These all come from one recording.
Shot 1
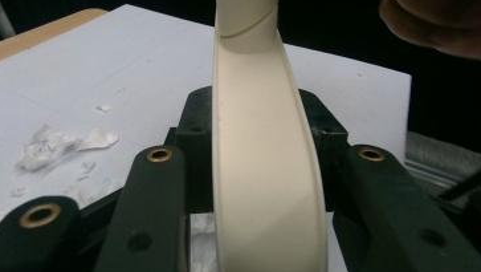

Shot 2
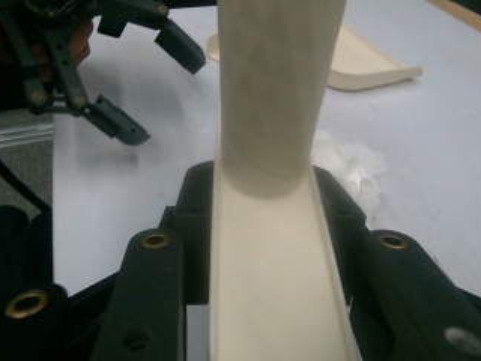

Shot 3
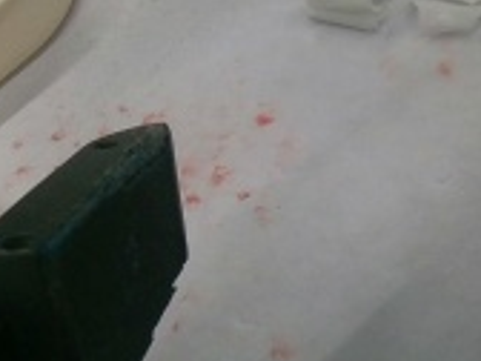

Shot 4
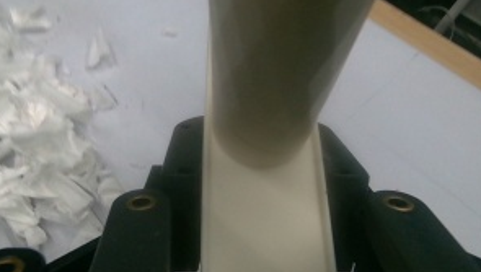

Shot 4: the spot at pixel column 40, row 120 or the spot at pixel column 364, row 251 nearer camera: The spot at pixel column 364, row 251
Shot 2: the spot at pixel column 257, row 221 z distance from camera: 3.2 inches
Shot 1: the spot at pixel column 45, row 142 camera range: 10.5 inches
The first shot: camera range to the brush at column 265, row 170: 2.8 inches
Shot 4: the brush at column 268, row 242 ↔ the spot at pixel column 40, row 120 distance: 8.2 inches
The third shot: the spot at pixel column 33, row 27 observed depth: 7.6 inches
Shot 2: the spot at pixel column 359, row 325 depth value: 2.9 inches
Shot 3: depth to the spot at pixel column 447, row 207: 4.9 inches
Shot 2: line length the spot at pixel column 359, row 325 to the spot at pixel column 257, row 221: 1.3 inches
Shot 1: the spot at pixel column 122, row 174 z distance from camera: 9.7 inches
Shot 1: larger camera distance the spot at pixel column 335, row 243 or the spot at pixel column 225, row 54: The spot at pixel column 335, row 243
